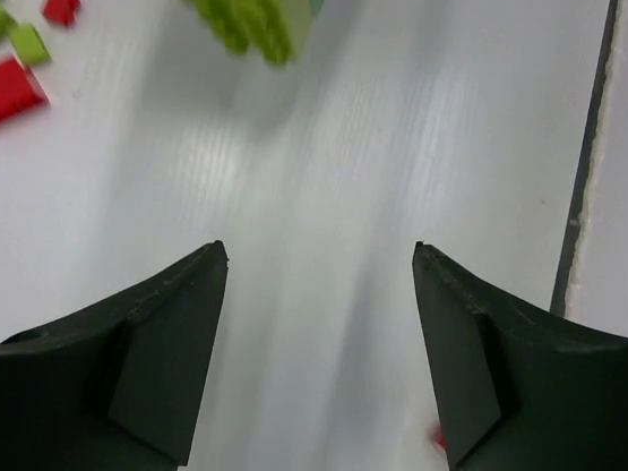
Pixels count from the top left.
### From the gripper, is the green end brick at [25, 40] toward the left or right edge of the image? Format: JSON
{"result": "left"}

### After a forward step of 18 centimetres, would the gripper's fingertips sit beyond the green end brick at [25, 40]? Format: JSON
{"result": true}

